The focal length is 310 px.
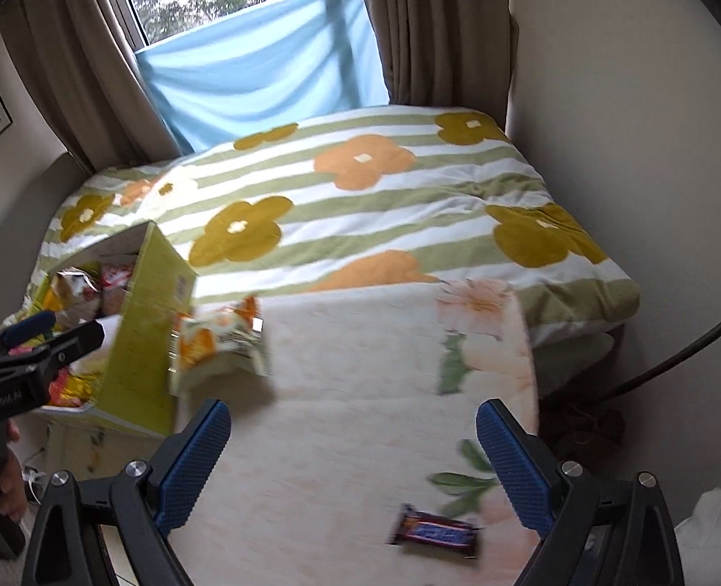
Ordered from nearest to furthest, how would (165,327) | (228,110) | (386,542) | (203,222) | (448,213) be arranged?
1. (386,542)
2. (165,327)
3. (448,213)
4. (203,222)
5. (228,110)

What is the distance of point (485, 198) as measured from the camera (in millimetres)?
653

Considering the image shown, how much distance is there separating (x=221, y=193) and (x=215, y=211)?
0.083 m

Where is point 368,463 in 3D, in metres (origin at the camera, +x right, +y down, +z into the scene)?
(0.008, 0.145, 0.237)

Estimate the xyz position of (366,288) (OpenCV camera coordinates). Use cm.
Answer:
(0.7, -0.5, 34.8)

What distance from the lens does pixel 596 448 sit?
1.704 feet

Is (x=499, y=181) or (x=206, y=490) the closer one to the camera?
(x=206, y=490)

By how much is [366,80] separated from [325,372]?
4.228ft

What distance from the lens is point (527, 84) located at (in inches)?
31.01

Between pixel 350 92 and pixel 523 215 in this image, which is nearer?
pixel 523 215

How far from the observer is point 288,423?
26.6cm

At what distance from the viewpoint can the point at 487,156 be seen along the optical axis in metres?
0.731

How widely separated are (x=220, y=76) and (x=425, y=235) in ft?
3.871

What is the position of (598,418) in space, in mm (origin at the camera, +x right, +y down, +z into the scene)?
(562, 278, 522)

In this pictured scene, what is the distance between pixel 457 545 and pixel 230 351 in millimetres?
262

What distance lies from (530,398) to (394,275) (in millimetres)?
314

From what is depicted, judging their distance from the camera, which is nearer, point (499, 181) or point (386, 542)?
point (386, 542)

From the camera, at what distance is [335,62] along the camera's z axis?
3.412ft

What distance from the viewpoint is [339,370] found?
0.292m

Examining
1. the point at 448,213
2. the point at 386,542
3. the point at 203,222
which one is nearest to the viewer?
the point at 386,542

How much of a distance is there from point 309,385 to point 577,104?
0.929 metres

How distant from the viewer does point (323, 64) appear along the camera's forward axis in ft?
3.420

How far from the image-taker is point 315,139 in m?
0.892
